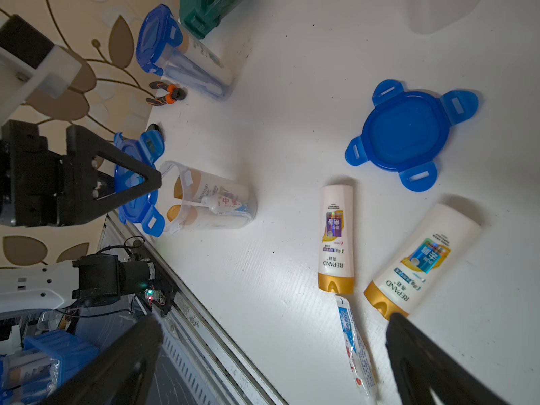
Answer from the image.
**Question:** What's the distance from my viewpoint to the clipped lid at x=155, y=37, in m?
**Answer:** That's 0.329 meters.

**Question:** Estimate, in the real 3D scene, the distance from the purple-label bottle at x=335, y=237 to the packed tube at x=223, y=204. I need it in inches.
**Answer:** 5.9 inches or so.

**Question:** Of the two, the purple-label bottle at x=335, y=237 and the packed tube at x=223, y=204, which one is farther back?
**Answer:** The packed tube is deeper.

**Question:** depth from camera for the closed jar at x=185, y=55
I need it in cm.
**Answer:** Close to 35.5 centimeters.

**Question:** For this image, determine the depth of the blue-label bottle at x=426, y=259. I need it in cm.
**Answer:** 21.1 centimeters from the camera.

